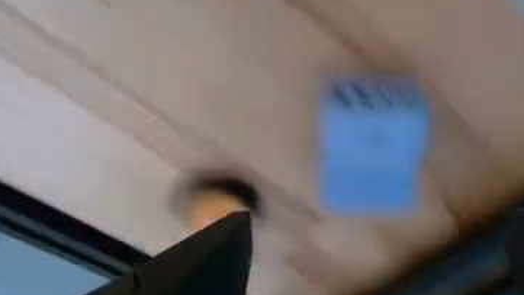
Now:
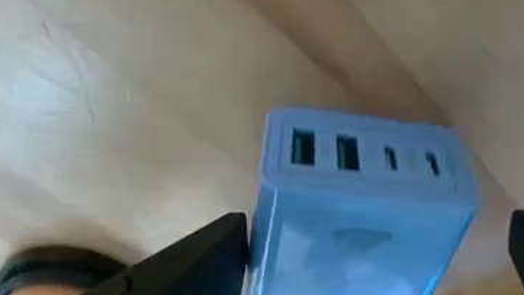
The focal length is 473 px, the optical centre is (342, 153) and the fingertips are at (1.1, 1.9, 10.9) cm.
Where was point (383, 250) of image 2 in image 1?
[381, 145]
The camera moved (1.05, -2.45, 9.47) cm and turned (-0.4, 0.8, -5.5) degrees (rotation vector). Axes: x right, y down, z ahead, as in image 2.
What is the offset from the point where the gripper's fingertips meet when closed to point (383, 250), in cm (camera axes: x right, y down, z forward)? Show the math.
In image 1: (381, 145)
Lens distortion: small
Without the rotation = (381, 145) rotated by (0.4, -0.8, 5.5) degrees = (375, 145)
Shift in y = 145 - 250 = -105 px
Pixels from centre = 145 - 153 = -8 px
Depth = (focal length * move down - pixels from centre * move ahead) / shift = (473 * (-2.45) - (-8) * 9.47) / (-105) = (-1158.85 - (-75.76)) / (-105) = -1083.09 / (-105) = 10.3 cm
Right of the camera = (x - centre x) * depth / focal length = (383 - 342) * 10.3 / 473 = 0.9 cm
Down from the camera = (y - centre y) * depth / focal length = (250 - 153) * 10.3 / 473 = 2.1 cm
Offset = (right, down, depth) - fingertips = (0.9, 2.1, 10.3) - (1.1, 1.9, 10.9) = (-0.2, 0.2, -0.6) cm
Between the fingers? yes
